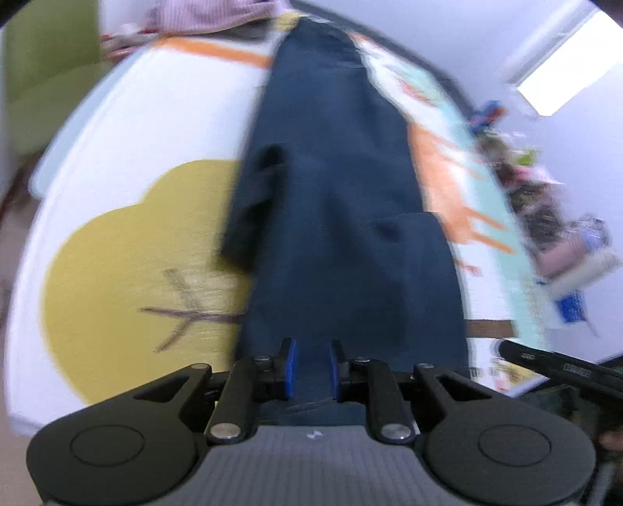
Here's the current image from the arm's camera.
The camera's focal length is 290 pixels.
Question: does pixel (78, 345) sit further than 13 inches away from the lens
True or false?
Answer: False.

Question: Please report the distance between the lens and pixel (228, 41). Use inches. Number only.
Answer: 15.1

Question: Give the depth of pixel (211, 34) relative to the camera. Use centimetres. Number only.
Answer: 37.6

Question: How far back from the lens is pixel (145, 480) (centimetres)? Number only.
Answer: 3.8

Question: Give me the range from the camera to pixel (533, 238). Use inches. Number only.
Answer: 25.2

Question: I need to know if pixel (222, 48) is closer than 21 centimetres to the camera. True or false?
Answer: False.

